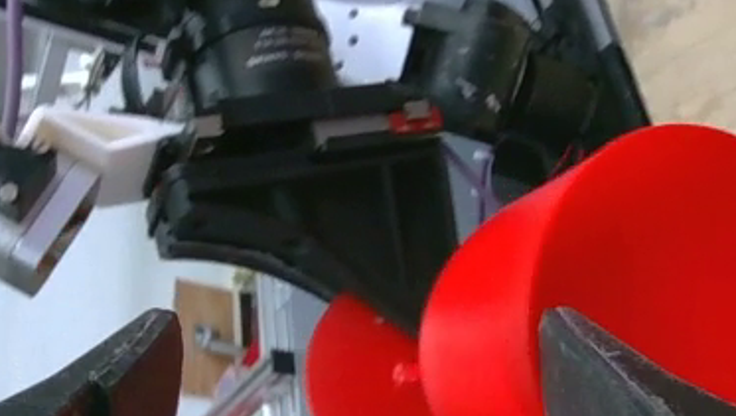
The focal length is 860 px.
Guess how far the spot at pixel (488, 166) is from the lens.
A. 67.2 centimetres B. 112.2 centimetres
A. 67.2 centimetres
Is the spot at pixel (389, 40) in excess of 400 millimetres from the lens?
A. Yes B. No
A. Yes
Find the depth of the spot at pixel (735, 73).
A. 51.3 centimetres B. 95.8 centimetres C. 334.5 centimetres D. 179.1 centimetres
A. 51.3 centimetres
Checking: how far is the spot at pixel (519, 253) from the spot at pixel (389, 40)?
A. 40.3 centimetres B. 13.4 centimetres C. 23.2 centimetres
A. 40.3 centimetres
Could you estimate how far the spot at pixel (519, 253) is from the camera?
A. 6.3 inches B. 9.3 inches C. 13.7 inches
A. 6.3 inches
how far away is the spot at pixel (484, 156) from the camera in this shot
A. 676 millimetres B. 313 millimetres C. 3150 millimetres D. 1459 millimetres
A. 676 millimetres
